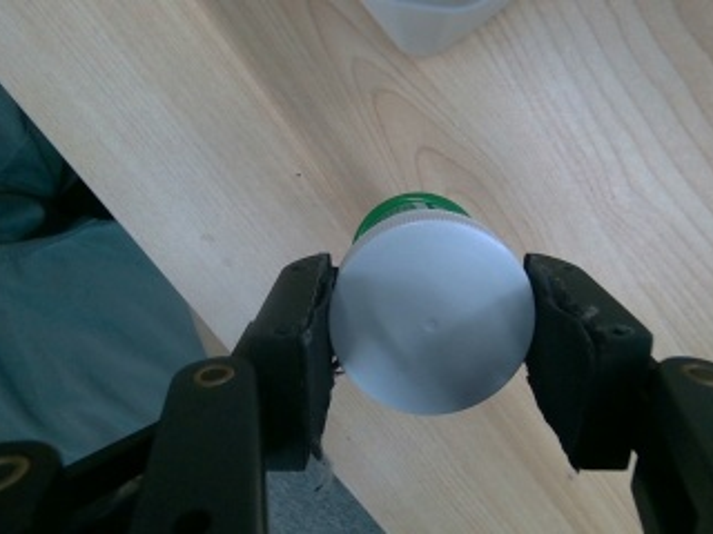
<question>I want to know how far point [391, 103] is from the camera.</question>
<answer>7.8 inches</answer>
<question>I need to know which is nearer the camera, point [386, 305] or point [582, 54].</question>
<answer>point [386, 305]</answer>
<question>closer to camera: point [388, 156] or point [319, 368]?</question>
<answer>point [319, 368]</answer>
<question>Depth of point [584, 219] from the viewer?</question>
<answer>7.9 inches</answer>
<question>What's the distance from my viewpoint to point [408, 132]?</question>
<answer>7.9 inches</answer>
